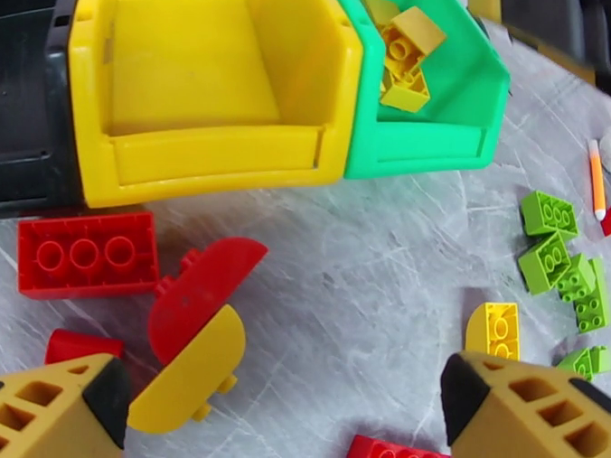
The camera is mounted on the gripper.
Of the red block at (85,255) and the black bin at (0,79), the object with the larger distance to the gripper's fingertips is the black bin.
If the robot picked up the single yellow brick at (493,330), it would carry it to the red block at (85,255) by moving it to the left in the frame.
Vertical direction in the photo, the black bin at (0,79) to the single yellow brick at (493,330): down.
